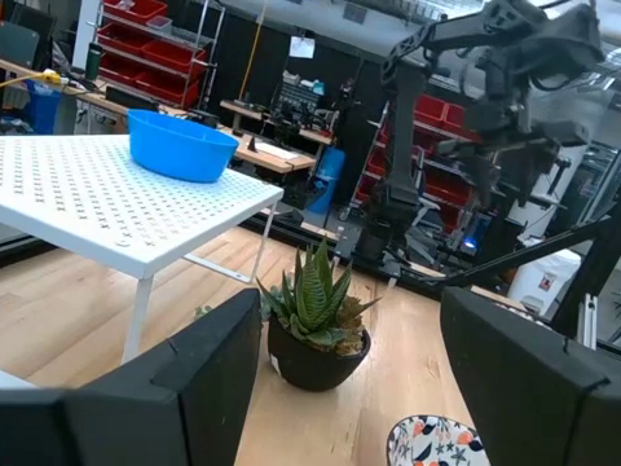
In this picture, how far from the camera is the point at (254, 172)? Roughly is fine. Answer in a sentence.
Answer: The estimated depth of the point at (254, 172) from the camera is 2.2 metres.
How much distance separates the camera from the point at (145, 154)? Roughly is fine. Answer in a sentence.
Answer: The camera sees the point at (145, 154) at a depth of 0.4 metres.
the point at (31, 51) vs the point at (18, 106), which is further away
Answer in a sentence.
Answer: Of the two, the point at (31, 51) and the point at (18, 106), the farther is the point at (18, 106).
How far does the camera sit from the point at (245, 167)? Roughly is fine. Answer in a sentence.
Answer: In camera coordinates, the point at (245, 167) has a depth of 2.1 metres.
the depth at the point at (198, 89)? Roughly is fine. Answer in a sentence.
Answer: The scene depth at the point at (198, 89) is 3.3 metres.
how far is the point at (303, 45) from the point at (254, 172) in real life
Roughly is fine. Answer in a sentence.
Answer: Measured point to point, the point at (254, 172) and the point at (303, 45) are 1.8 metres apart.
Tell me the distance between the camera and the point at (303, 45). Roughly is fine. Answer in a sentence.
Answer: The z-distance from the camera to the point at (303, 45) is 3.4 metres.
